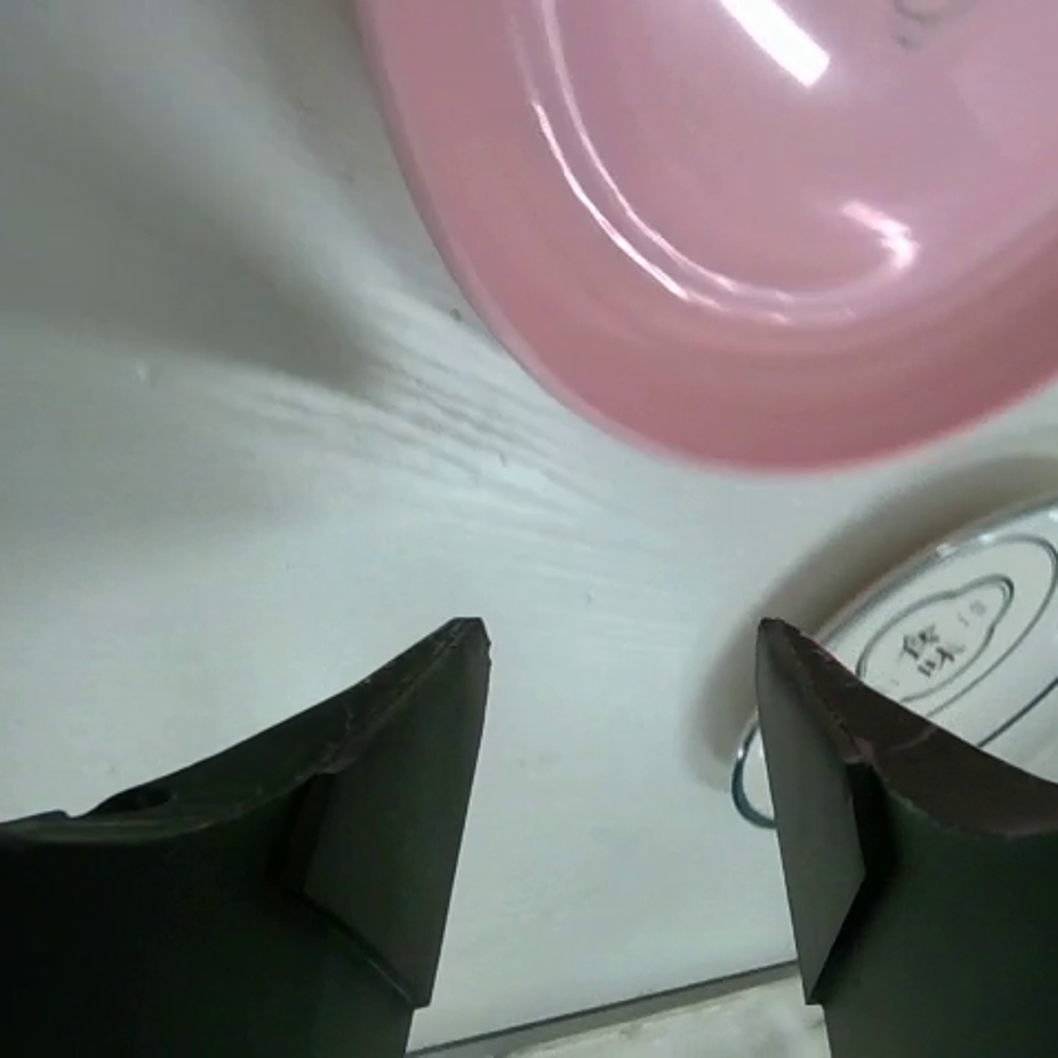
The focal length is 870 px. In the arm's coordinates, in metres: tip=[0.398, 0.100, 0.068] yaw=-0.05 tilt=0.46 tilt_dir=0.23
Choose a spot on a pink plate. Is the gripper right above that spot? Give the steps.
Pink plate: pixel (779, 232)
Where the gripper would land: (518, 467)
Error right in the image ≈ 0.058 m
Error up in the image ≈ 0.041 m
Image right, in the arm's axes = (cos(yaw), sin(yaw)) = (cos(-0.05), sin(-0.05)) = (0.999, -0.050)
Image up, in the arm's axes = (-sin(yaw), cos(yaw)) = (0.050, 0.999)
Move = error right · image right + error up · image up = 0.058 · (0.999, -0.050) + 0.041 · (0.050, 0.999) = (0.060, 0.038) m
New position = tip + move = (0.398, 0.100) + (0.060, 0.038) = (0.458, 0.138) m
Length of the move = √(0.060² + 0.038²) = 0.071 m
Lined up (within 0.02 m)? 0.071 ≥ 0.02, so no
